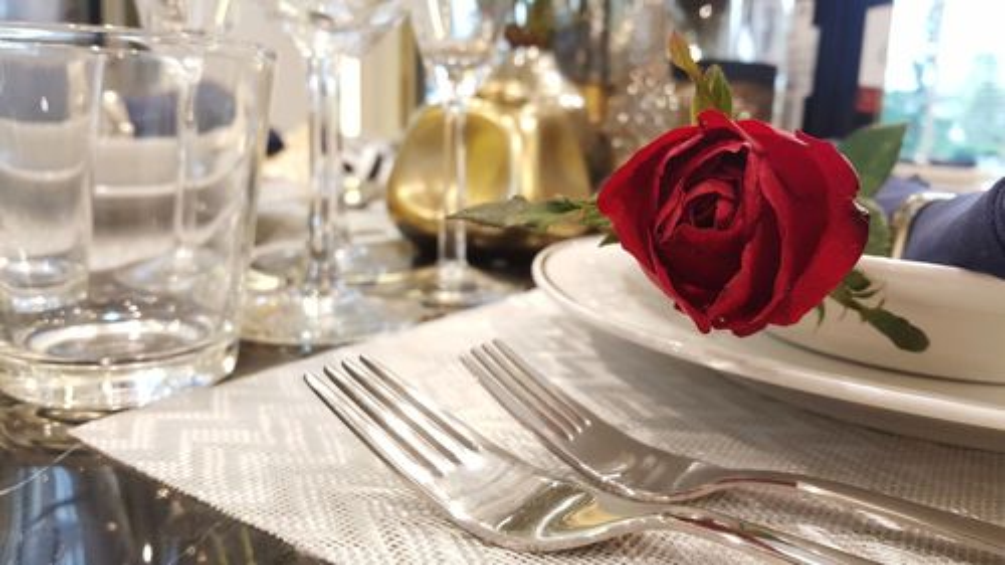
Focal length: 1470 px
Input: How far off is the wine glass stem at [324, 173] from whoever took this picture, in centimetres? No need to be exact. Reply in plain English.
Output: From where the picture was taken, the wine glass stem at [324, 173] is about 49 centimetres away.
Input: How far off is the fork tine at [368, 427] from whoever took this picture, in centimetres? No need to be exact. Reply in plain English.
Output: From where the picture was taken, the fork tine at [368, 427] is about 32 centimetres away.
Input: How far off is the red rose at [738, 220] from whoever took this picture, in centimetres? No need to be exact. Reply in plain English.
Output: From where the picture was taken, the red rose at [738, 220] is about 30 centimetres away.
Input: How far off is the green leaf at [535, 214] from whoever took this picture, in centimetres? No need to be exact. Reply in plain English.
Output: From where the picture was taken, the green leaf at [535, 214] is about 34 centimetres away.
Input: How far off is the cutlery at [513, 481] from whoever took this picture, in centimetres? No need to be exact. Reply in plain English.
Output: From where the picture was taken, the cutlery at [513, 481] is about 31 centimetres away.
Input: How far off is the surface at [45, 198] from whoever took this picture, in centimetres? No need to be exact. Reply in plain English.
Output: From where the picture was taken, the surface at [45, 198] is about 38 centimetres away.
